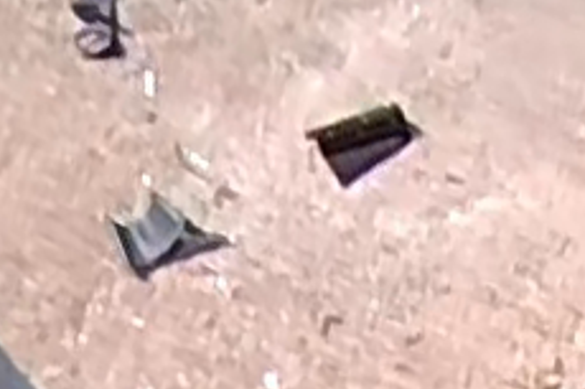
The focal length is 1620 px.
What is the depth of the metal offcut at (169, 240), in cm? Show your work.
Endpoints: (132, 273), (225, 237)
Physical size ~ 3.6 cm
Size in pixels = sqrt((225 - 132)**2 + (273 - 237)**2) = 100 px
Depth = focal length * physical size / size in pixels = 1620 * 3.6 / 100 = 58.3 cm
